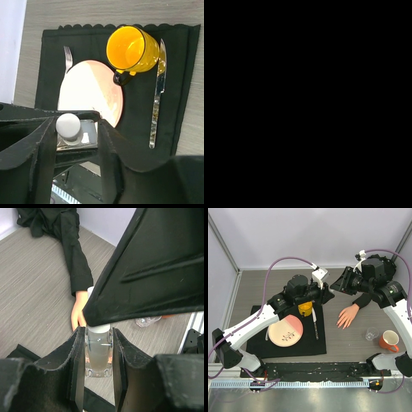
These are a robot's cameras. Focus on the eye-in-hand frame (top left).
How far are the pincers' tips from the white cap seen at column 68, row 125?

About 1.5 cm.

